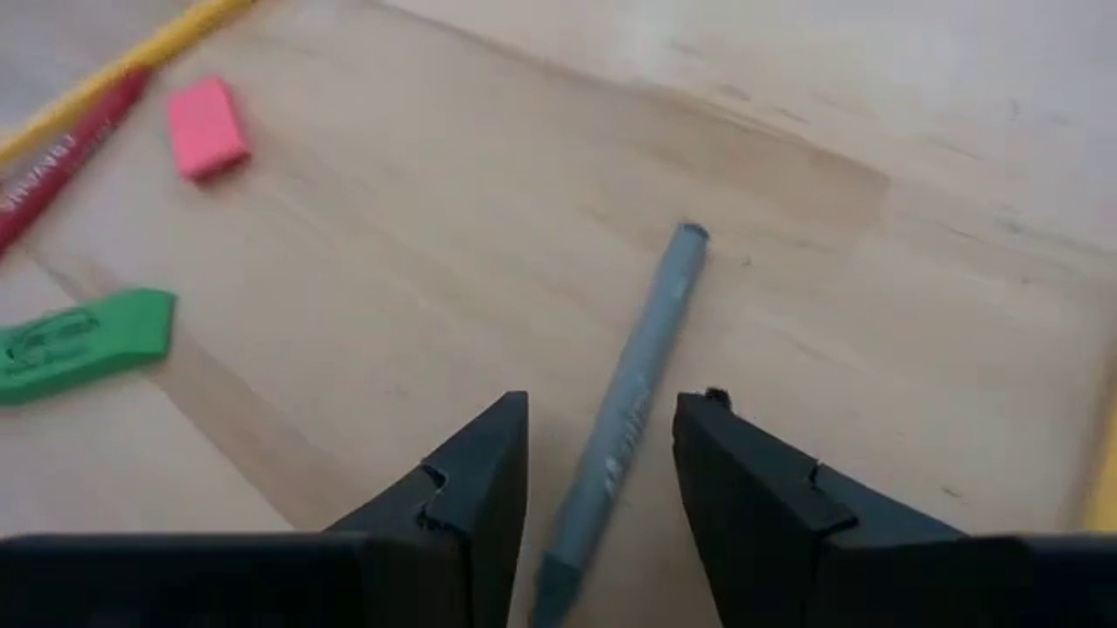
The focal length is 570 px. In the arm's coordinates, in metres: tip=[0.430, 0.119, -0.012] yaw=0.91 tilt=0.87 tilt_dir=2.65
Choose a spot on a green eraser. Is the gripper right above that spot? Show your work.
Green eraser: at (79, 342)
Going straight down, the gripper lands at: (608, 415)
Gap right in the image ≈ -0.129 m
Gap up in the image ≈ 0.025 m
Image right, in the arm's axes = (cos(yaw), sin(yaw)) = (cos(0.91), sin(0.91)) = (0.614, 0.790)
Image up, in the arm's axes = (-sin(yaw), cos(yaw)) = (-0.790, 0.614)
Move = gap right × image right + gap up × image up = -0.129 × (0.614, 0.790) + 0.025 × (-0.790, 0.614) = (-0.099, -0.087) m
New position = tip + move = (0.430, 0.119) + (-0.099, -0.087) = (0.331, 0.032) m
Distance to move = √((-0.099)² + (-0.087)²) = 0.132 m
Lined up (within 0.02 m)? 0.132 ≥ 0.02, so no
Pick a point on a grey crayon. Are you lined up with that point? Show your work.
Grey crayon: at (643, 358)
Going straight down, the gripper lands at: (608, 415)
Gap right in the image ≈ 0.008 m
Gap up in the image ≈ 0.011 m
Image right, in the arm's axes = (cos(yaw), sin(yaw)) = (cos(0.91), sin(0.91)) = (0.614, 0.790)
Image up, in the arm's axes = (-sin(yaw), cos(yaw)) = (-0.790, 0.614)
Move = gap right × image right + gap up × image up = 0.008 × (0.614, 0.790) + 0.011 × (-0.790, 0.614) = (-0.004, 0.013) m
New position = tip + move = (0.430, 0.119) + (-0.004, 0.013) = (0.426, 0.132) m
Distance to move = √((-0.004)² + 0.013²) = 0.014 m
Lined up (within 0.02 m)? 0.014 < 0.02, so yes
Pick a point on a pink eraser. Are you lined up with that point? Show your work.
Pink eraser: at (206, 126)
Going straight down, the gripper lands at: (608, 415)
Gap right in the image ≈ -0.118 m
Gap up in the image ≈ 0.098 m
Image right, in the arm's axes = (cos(yaw), sin(yaw)) = (cos(0.91), sin(0.91)) = (0.614, 0.790)
Image up, in the arm's axes = (-sin(yaw), cos(yaw)) = (-0.790, 0.614)
Move = gap right × image right + gap up × image up = -0.118 × (0.614, 0.790) + 0.098 × (-0.790, 0.614) = (-0.150, -0.033) m
New position = tip + move = (0.430, 0.119) + (-0.150, -0.033) = (0.280, 0.086) m
Distance to move = √((-0.150)² + (-0.033)²) = 0.154 m
Lined up (within 0.02 m)? 0.154 ≥ 0.02, so no
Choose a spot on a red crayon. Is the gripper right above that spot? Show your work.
Red crayon: at (53, 157)
Going straight down, the gripper lands at: (608, 415)
Gap right in the image ≈ -0.178 m
Gap up in the image ≈ 0.099 m
Image right, in the arm's axes = (cos(yaw), sin(yaw)) = (cos(0.91), sin(0.91)) = (0.614, 0.790)
Image up, in the arm's axes = (-sin(yaw), cos(yaw)) = (-0.790, 0.614)
Move = gap right × image right + gap up × image up = -0.178 × (0.614, 0.790) + 0.099 × (-0.790, 0.614) = (-0.188, -0.080) m
New position = tip + move = (0.430, 0.119) + (-0.188, -0.080) = (0.242, 0.039) m
Distance to move = √((-0.188)² + (-0.080)²) = 0.204 m
Lined up (within 0.02 m)? 0.204 ≥ 0.02, so no
